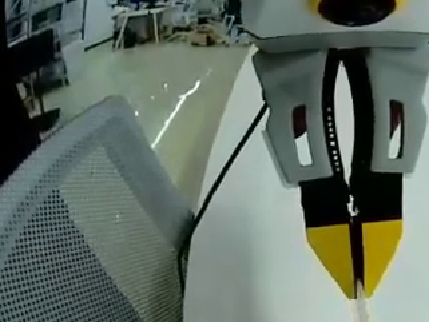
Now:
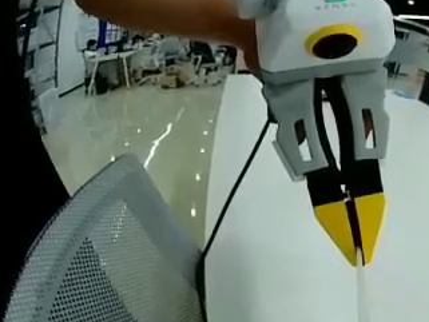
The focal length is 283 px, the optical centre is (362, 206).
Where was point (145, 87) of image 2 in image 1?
[174, 43]
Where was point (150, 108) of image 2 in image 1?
[177, 65]
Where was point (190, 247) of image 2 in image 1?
[180, 210]
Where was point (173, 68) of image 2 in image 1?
[204, 27]
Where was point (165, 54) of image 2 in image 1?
[197, 12]
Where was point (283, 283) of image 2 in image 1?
[280, 262]
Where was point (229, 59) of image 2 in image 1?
hidden
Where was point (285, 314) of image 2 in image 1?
[276, 300]
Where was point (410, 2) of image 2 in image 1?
out of view
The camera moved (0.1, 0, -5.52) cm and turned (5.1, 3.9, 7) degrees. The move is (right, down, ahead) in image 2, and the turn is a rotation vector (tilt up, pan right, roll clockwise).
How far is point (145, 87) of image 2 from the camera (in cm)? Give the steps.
In image 1: (174, 43)
Lens distortion: too large to triangulate
Depth by eye ~ 388.2 cm
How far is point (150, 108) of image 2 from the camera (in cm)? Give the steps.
In image 1: (177, 65)
Lens distortion: too large to triangulate
Depth by eye ~ 307.4 cm
